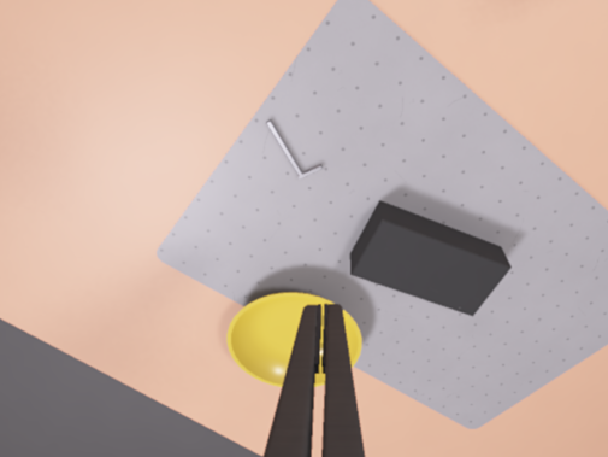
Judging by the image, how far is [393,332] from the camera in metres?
0.37

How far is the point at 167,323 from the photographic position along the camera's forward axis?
1.256ft

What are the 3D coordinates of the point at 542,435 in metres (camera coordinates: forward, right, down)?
(0.440, 0.225, 0.195)

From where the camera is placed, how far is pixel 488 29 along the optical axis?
0.25 m

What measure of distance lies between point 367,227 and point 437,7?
137 mm

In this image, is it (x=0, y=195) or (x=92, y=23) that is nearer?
(x=92, y=23)

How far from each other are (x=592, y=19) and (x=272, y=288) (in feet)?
0.86

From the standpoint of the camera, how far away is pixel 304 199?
312 mm

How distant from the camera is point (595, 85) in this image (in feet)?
0.85

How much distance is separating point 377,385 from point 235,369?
0.12 metres

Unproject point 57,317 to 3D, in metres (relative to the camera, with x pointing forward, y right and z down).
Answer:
(0.385, -0.191, 0.069)

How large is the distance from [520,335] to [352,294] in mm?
141

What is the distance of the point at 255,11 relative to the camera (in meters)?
0.25

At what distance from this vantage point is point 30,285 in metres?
0.37

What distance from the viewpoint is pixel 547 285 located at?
1.116 ft

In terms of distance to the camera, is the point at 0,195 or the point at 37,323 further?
the point at 37,323

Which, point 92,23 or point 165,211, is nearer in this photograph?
point 92,23

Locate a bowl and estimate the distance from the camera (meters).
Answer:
[275, 333], 0.376 meters

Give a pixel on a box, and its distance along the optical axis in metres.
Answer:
[428, 259], 0.303 metres

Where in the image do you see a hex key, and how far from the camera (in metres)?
(289,153), 0.291 metres
